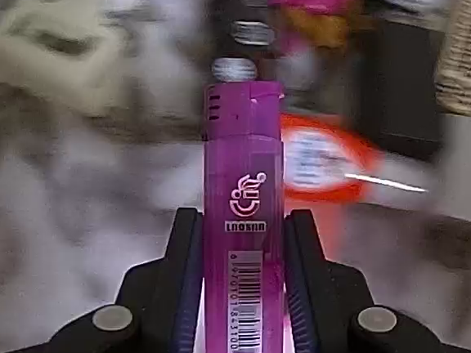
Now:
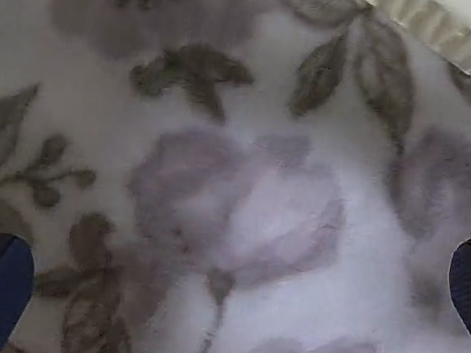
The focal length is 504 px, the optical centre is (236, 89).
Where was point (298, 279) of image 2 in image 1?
[2, 291]
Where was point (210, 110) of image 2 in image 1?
out of view
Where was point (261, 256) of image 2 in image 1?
out of view
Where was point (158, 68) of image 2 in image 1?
out of view
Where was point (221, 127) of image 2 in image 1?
out of view
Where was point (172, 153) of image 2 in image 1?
out of view
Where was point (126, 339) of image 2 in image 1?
out of view
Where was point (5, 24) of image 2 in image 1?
out of view
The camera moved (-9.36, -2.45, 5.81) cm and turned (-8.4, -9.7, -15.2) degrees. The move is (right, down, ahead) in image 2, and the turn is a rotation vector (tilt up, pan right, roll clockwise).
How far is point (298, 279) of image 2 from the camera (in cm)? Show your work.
Match in image 1: (2, 291)
Lens distortion: too large to triangulate
Depth ~ 13.6 cm
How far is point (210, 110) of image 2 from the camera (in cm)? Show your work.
Match in image 1: out of view, so can't triangulate
Depth ~ 14.9 cm
